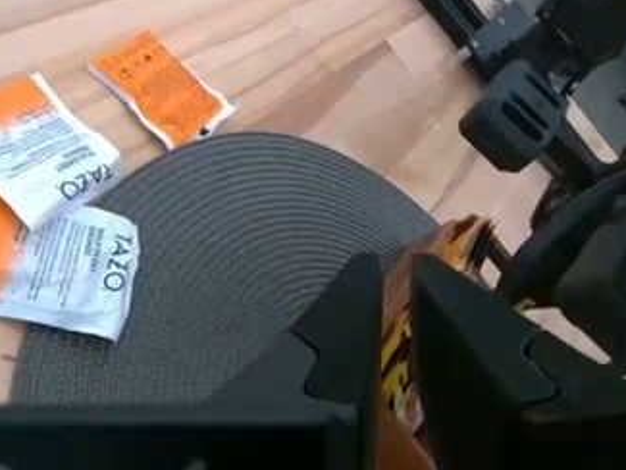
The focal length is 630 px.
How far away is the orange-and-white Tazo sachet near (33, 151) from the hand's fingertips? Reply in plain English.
The orange-and-white Tazo sachet near (33, 151) is located 261 millimetres from the end effector's fingertips.
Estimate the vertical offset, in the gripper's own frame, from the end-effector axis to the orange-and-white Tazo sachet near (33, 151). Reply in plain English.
The gripper's vertical error to the orange-and-white Tazo sachet near (33, 151), expressed in its own frame, is 38 millimetres down.
